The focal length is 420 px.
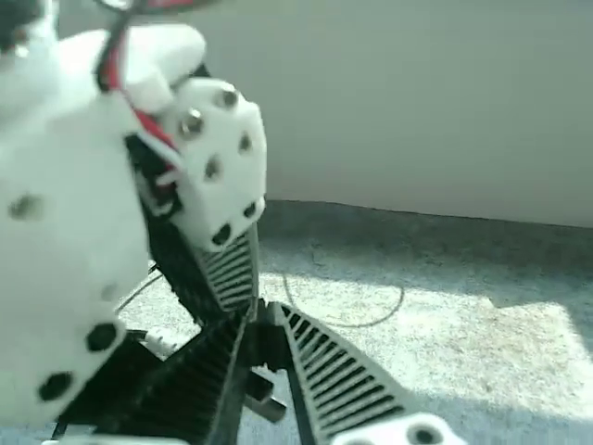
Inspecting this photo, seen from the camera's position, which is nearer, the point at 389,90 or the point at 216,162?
the point at 216,162

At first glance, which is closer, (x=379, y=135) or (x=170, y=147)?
(x=170, y=147)

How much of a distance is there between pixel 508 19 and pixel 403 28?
0.275 feet

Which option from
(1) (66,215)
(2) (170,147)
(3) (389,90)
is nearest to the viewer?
(1) (66,215)

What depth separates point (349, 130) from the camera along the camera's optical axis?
42.3 cm

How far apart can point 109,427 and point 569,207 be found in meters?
0.464

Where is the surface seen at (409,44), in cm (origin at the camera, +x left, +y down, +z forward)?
(-8.9, -15.6, 36.9)

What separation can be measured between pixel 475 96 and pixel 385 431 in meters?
0.372

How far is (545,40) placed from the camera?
1.140 feet

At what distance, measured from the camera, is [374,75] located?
389 millimetres

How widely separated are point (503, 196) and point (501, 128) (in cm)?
7.4

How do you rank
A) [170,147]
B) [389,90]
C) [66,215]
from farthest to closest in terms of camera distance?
[389,90], [170,147], [66,215]

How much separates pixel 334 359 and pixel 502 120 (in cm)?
36.5

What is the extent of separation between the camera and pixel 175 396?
0.084 metres

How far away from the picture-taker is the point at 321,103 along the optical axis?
41.2 centimetres

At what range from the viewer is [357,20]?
1.198 ft

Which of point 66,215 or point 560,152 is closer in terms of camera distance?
point 66,215

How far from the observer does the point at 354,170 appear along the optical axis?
0.446 m

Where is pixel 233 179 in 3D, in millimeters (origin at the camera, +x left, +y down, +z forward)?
(20, -12, 114)

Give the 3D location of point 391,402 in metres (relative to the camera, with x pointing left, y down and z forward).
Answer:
(-0.017, 0.036, 0.084)

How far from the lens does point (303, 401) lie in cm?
8.7

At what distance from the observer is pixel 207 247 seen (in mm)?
115
